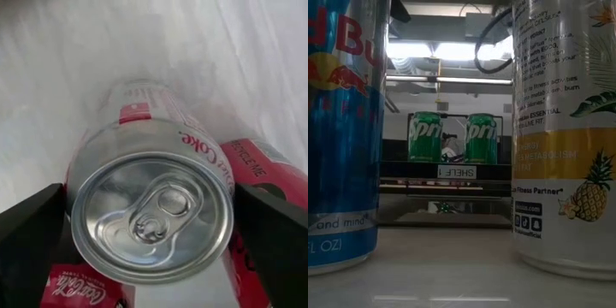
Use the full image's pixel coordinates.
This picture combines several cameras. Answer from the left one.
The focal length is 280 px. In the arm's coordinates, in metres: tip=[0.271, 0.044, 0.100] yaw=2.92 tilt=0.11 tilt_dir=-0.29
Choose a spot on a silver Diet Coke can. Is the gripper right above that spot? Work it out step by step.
Silver Diet Coke can: at (151, 213)
Where the gripper would land: (149, 199)
Gap right in the image ≈ 0.001 m
Gap up in the image ≈ 0.003 m
Image right, in the arm's axes = (cos(yaw), sin(yaw)) = (cos(2.92), sin(2.92)) = (-0.976, 0.220)
Image up, in the arm's axes = (-sin(yaw), cos(yaw)) = (-0.220, -0.976)
Move = gap right · image right + gap up · image up = 0.001 · (-0.976, 0.220) + 0.003 · (-0.220, -0.976) = (-0.002, -0.003) m
New position = tip + move = (0.271, 0.044) + (-0.002, -0.003) = (0.269, 0.041) m
Length of the move = √((-0.002)² + (-0.003)²) = 0.004 m
Lined up (within 0.02 m)? 0.004 < 0.02, so yes
